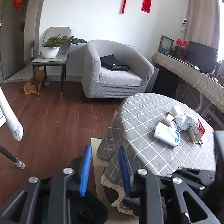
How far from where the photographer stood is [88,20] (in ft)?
3.906

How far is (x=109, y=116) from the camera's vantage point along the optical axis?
1.180 metres

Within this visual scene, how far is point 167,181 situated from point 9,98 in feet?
5.522

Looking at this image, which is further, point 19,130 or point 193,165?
point 19,130

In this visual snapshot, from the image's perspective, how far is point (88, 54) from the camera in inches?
39.38

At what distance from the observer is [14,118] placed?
37.3 centimetres

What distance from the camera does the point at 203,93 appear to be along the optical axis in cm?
88.2

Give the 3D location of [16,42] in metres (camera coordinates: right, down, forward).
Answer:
(-1.857, -1.452, 1.478)

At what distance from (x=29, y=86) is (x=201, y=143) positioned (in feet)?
5.925

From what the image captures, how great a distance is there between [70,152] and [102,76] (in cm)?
71.6

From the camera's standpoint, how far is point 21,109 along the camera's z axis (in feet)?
3.239

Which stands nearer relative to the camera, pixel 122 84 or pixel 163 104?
pixel 163 104

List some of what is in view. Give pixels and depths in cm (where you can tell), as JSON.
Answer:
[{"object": "potted plant", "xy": [51, 51], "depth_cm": 105.9}, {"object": "round checked table", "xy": [144, 114], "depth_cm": 37.3}, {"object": "dark leg", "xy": [5, 153], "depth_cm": 40.6}, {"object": "red label", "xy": [202, 130], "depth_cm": 30.3}, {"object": "rug", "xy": [117, 222]}, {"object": "grey armchair", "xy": [117, 72], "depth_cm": 120.2}]

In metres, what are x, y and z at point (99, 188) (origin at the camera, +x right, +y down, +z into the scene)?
(-0.066, 0.454, 0.599)

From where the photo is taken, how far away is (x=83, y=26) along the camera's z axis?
1.234m

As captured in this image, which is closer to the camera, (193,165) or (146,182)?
(146,182)

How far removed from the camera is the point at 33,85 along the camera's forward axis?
1341mm

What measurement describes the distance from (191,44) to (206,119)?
1187mm
